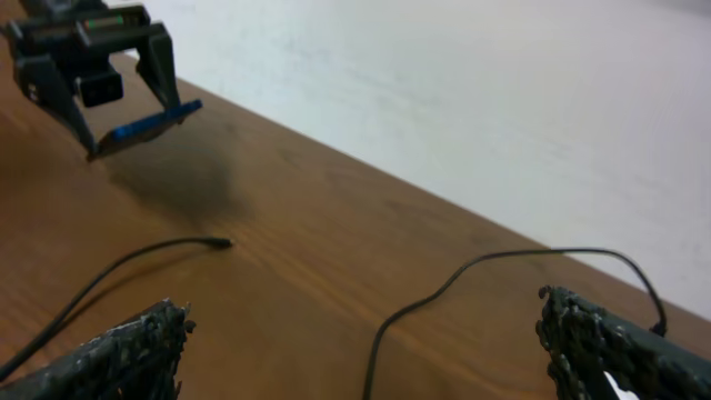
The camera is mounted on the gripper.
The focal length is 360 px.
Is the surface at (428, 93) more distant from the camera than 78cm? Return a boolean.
false
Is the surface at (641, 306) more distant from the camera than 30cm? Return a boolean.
true
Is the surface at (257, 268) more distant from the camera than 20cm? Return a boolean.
true
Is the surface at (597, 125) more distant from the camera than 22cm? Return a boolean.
true
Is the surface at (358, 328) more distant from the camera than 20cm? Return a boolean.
true
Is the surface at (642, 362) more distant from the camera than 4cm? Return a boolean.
true
